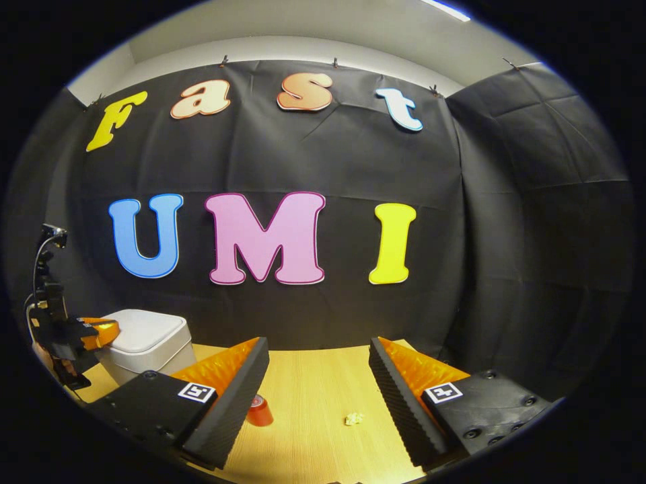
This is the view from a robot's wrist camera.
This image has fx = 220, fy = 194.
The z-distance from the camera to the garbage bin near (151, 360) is 21cm.
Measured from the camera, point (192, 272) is 58cm away.
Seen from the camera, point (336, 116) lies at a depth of 63cm.
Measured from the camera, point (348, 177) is 64cm away.
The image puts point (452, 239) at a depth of 75cm.
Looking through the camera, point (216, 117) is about 54cm away.
